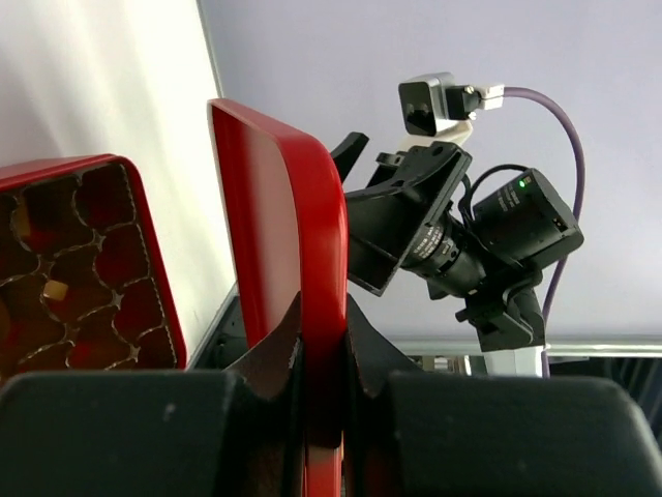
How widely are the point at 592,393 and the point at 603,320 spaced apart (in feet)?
2.980

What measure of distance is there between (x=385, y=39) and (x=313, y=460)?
1.974 ft

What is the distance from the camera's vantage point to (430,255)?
11.91 inches

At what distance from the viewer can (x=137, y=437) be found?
31 mm

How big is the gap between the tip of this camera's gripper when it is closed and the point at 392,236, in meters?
0.108

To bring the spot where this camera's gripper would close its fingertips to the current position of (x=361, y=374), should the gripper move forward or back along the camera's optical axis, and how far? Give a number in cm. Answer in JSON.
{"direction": "back", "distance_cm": 7.5}

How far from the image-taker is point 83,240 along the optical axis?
265 millimetres

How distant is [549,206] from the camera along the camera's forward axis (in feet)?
0.912

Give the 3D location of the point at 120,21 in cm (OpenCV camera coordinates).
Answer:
(-18.7, -20.3, 35.5)

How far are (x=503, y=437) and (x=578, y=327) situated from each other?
91.2 cm

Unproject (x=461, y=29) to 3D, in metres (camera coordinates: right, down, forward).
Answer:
(0.181, -0.308, 0.562)

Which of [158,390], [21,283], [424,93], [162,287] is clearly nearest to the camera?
[158,390]

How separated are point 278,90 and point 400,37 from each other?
199 millimetres

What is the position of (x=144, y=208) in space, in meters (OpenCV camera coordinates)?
(-0.136, -0.031, 0.294)

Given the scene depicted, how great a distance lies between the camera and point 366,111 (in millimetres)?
637

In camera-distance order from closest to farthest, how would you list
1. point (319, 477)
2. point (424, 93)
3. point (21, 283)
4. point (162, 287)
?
point (319, 477)
point (21, 283)
point (424, 93)
point (162, 287)

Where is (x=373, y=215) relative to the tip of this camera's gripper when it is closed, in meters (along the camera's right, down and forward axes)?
(0.028, -0.039, 0.090)

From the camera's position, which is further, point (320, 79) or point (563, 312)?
point (563, 312)

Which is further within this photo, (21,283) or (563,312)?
(563,312)

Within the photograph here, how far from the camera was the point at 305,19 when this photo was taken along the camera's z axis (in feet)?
1.904

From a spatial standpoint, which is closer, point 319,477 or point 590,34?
point 319,477

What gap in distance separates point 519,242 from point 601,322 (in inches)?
25.03

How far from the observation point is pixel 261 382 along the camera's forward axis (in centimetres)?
7.1

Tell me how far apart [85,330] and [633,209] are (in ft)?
2.540

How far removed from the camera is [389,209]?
24.2cm

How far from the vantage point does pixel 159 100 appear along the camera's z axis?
1.351ft

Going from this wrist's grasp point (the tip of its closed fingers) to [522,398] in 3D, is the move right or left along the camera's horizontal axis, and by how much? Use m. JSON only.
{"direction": "right", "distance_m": 0.019}
